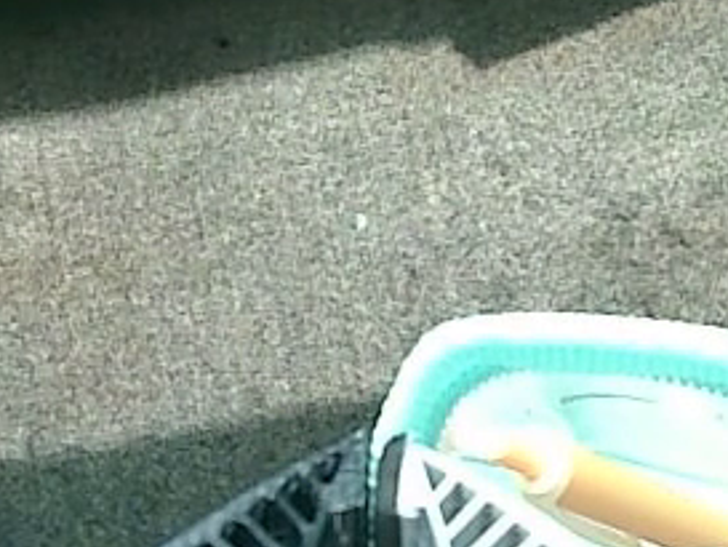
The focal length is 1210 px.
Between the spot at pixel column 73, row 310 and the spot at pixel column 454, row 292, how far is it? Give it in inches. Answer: 3.2 inches
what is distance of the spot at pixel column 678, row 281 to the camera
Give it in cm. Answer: 25.8 centimeters
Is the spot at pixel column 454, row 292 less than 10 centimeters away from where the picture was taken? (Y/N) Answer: N
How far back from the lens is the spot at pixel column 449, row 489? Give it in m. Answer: 0.128 meters
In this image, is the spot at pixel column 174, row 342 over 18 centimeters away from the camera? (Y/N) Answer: Y
